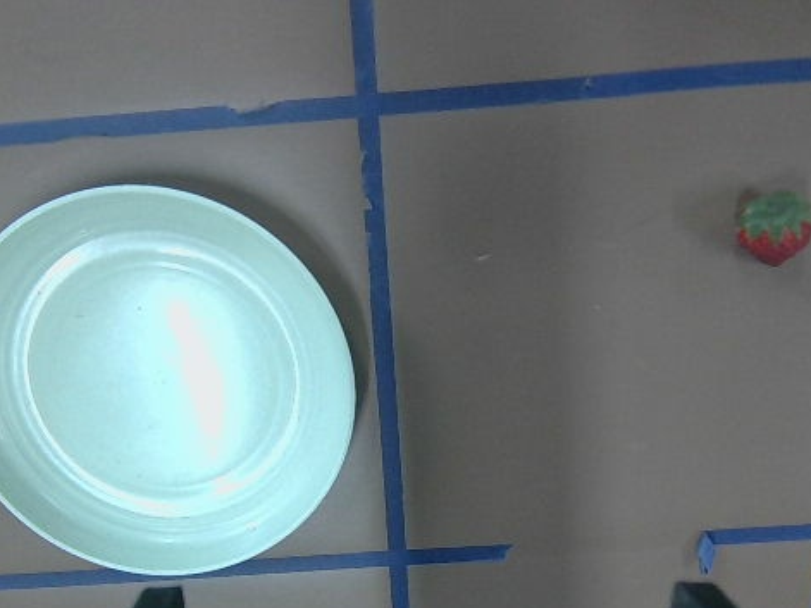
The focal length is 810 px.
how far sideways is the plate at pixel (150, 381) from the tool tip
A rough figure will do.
13 cm to the left
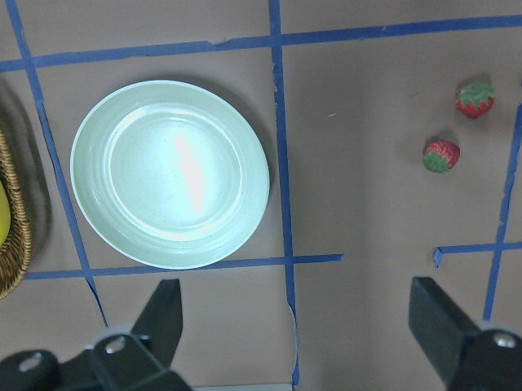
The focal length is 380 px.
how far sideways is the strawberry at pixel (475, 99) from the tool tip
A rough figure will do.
17 cm to the right
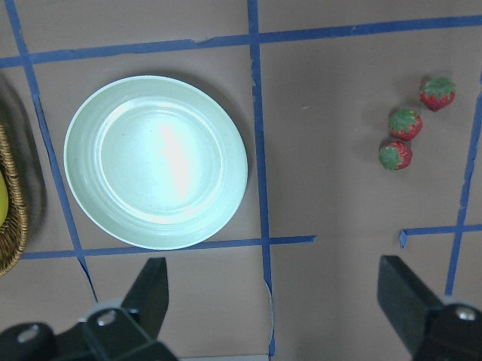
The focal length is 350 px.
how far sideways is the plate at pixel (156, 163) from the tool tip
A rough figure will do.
12 cm to the left
